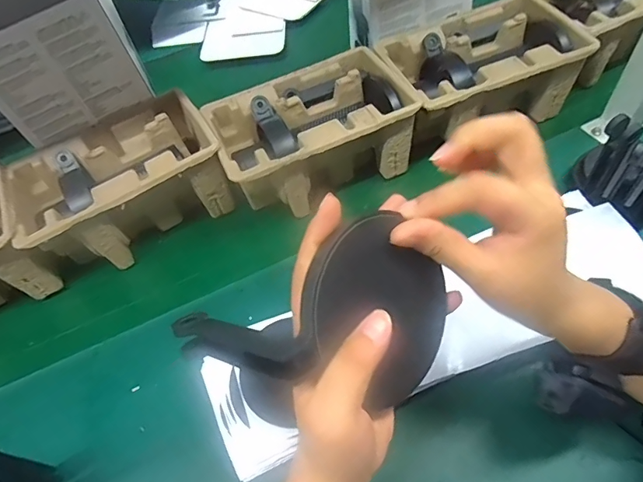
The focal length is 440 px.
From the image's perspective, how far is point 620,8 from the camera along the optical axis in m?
0.556

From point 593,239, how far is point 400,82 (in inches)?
10.52

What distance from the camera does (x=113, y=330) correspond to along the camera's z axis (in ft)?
1.865

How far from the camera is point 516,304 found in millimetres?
246

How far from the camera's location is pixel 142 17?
808mm

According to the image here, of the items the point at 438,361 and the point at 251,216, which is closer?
the point at 438,361

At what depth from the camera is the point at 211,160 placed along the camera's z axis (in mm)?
489

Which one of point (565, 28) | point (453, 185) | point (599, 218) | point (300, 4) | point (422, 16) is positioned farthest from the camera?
point (300, 4)

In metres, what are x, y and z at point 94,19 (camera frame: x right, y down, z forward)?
(-0.240, -0.235, 0.469)

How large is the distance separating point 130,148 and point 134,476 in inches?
14.50

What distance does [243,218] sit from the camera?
1.918 ft

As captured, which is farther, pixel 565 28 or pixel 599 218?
pixel 565 28

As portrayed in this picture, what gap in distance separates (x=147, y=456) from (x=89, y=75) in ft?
1.345

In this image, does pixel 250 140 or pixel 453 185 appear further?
pixel 250 140

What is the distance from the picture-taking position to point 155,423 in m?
0.423

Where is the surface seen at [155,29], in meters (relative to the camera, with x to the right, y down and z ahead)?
(-0.306, -0.388, 0.815)

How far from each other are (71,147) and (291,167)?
27.0 centimetres

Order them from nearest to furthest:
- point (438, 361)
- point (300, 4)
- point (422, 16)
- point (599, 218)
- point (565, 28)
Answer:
1. point (438, 361)
2. point (599, 218)
3. point (565, 28)
4. point (422, 16)
5. point (300, 4)

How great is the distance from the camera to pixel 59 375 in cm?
46.0

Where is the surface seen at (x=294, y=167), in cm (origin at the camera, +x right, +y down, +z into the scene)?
(-2.9, -7.9, 47.7)

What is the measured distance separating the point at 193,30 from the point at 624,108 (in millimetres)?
715

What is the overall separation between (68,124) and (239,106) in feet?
0.651

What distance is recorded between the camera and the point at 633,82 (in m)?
0.542
